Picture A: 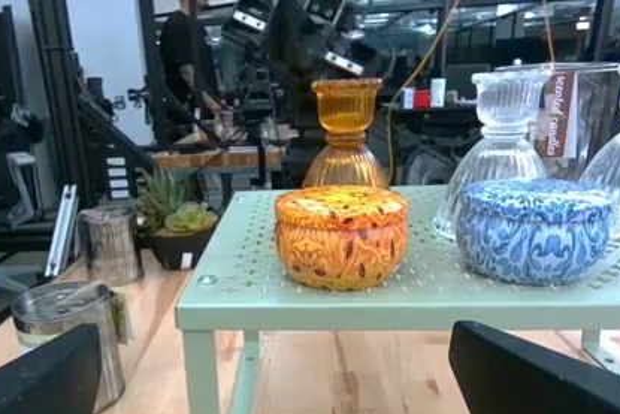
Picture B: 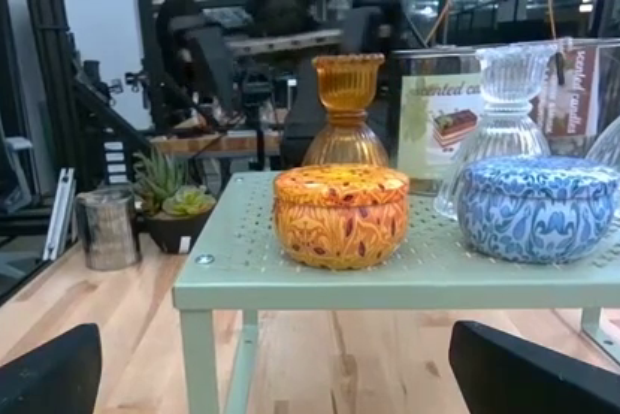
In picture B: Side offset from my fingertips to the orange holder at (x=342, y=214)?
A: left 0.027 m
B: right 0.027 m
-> B
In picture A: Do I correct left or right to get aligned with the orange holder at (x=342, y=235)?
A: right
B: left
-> A
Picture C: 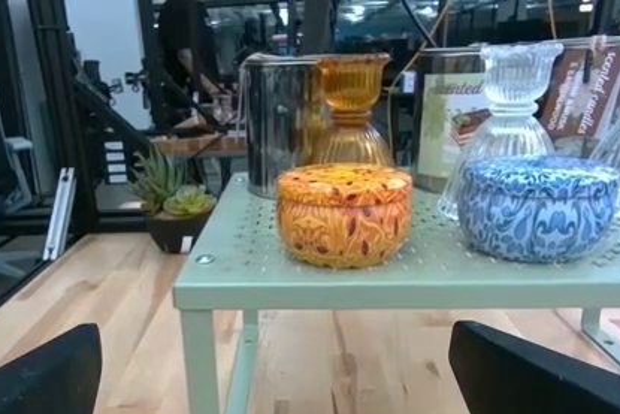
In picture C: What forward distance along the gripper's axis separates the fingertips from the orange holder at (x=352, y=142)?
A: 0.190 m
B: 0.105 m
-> A
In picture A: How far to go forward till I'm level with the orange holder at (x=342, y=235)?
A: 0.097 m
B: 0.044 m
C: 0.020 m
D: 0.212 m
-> A
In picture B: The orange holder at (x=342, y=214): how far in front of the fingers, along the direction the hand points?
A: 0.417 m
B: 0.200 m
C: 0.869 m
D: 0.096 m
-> D
